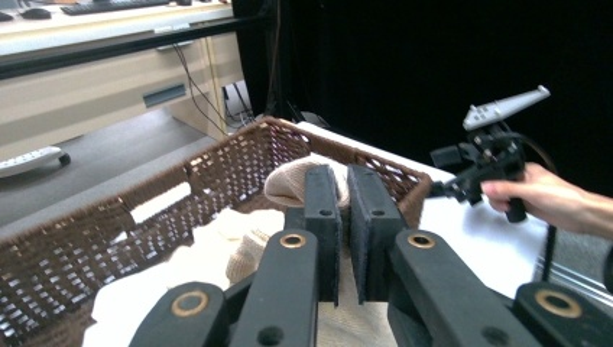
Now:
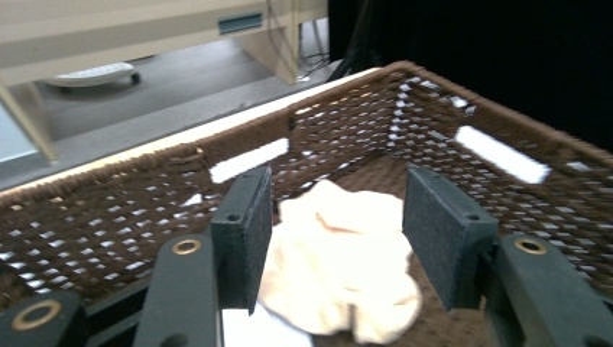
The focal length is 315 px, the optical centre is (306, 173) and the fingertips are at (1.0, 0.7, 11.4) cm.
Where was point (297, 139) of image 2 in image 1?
[196, 182]
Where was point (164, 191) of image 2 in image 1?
[96, 233]
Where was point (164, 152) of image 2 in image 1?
[93, 204]
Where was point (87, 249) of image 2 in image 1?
[38, 285]
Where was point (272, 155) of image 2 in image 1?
[179, 197]
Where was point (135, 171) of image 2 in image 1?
[72, 220]
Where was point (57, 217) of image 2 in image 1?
[14, 262]
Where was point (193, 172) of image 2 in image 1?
[117, 216]
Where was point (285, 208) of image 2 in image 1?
[197, 234]
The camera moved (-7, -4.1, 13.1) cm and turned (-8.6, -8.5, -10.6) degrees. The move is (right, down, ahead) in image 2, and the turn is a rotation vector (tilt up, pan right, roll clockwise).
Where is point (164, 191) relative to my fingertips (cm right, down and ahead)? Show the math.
In image 1: (96, 233)
Lens distortion: small
With the camera's turn undone = (96, 233) rotated by (8.6, 8.5, 10.6) degrees = (157, 150)
Parallax in y = 150 - 191 = -41 px
Pixels from centre = 150 - 173 = -23 px
Depth = (focal length * move down - pixels from centre * move ahead) / parallax = (315 * (-4.1) - (-23) * 13.1) / (-41) = (-1291.5 - (-301.3)) / (-41) = -990.2 / (-41) = 24.2 cm
Right of the camera = (x - centre x) * depth / focal length = (164 - 306) * 24.2 / 315 = -10.9 cm
Down from the camera = (y - centre y) * depth / focal length = (191 - 173) * 24.2 / 315 = 1.4 cm
Offset = (right, down, depth) - fingertips = (-10.9, 1.4, 24.2) - (1.0, 0.7, 11.4) = (-11.9, 0.7, 12.8) cm
If I closed now, would that point be between the fingertips? no
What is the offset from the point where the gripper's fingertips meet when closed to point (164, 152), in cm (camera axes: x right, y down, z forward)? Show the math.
In image 1: (93, 204)
Lens distortion: small
With the camera's turn undone = (93, 204) rotated by (8.6, 8.5, 10.6) degrees = (157, 124)
Parallax in y = 124 - 152 = -28 px
Pixels from centre = 124 - 173 = -49 px
Depth = (focal length * move down - pixels from centre * move ahead) / parallax = (315 * (-4.1) - (-49) * 13.1) / (-28) = (-1291.5 - (-641.9)) / (-28) = -649.6 / (-28) = 23.2 cm
Right of the camera = (x - centre x) * depth / focal length = (164 - 306) * 23.2 / 315 = -10.5 cm
Down from the camera = (y - centre y) * depth / focal length = (152 - 173) * 23.2 / 315 = -1.5 cm
Offset = (right, down, depth) - fingertips = (-10.5, -1.5, 23.2) - (1.0, 0.7, 11.4) = (-11.5, -2.2, 11.8) cm
If I closed now, would that point be between the fingertips? no
